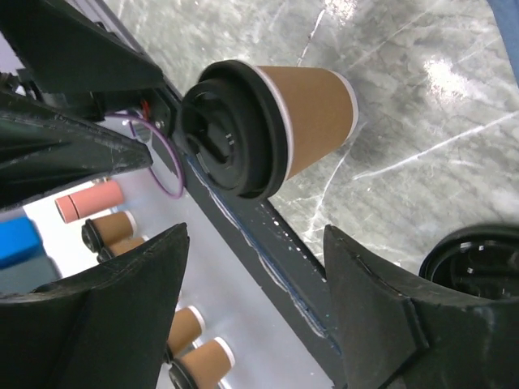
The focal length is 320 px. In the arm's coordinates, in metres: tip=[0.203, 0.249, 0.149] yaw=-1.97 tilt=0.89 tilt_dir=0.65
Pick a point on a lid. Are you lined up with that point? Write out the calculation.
Lid: at (229, 125)
Where the gripper would land, going straight down: (397, 159)
Error right in the picture ≈ -0.049 m
Error up in the picture ≈ 0.036 m
Picture right, in the arm's axes = (cos(yaw), sin(yaw)) = (cos(-1.97), sin(-1.97)) = (-0.389, -0.921)
Picture up, in the arm's axes = (-sin(yaw), cos(yaw)) = (0.921, -0.389)
Move = error right × picture right + error up × picture up = -0.049 × (-0.389, -0.921) + 0.036 × (0.921, -0.389) = (0.052, 0.031) m
Target = tip + move = (0.203, 0.249) + (0.052, 0.031) = (0.255, 0.280) m
Length of the move = √(0.052² + 0.031²) = 0.061 m
Lined up (within 0.02 m)? 0.061 ≥ 0.02, so no
